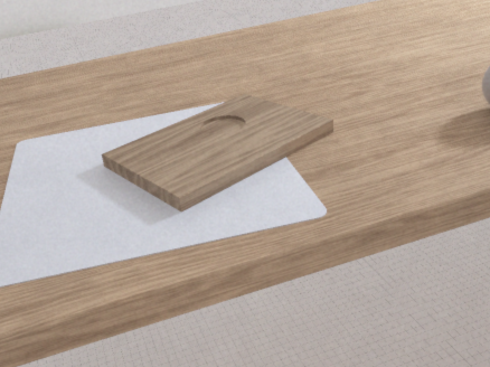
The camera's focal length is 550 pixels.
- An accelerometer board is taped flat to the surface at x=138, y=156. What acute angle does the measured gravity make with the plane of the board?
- 90°
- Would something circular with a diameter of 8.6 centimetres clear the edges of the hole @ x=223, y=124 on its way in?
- No
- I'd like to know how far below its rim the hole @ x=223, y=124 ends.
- 0.4 centimetres
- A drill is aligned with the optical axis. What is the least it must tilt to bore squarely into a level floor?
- 60°
